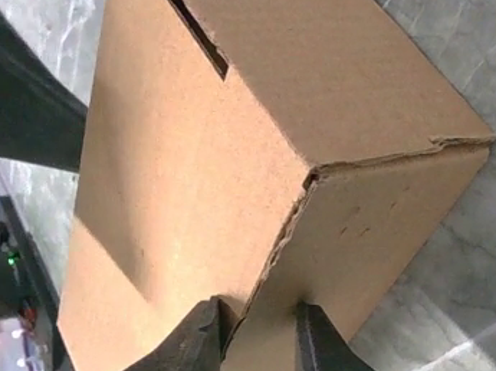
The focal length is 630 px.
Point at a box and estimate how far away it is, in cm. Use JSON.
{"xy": [286, 154], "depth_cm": 11.1}
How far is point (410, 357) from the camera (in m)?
0.167
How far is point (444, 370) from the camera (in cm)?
15.7
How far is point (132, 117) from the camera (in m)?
0.163
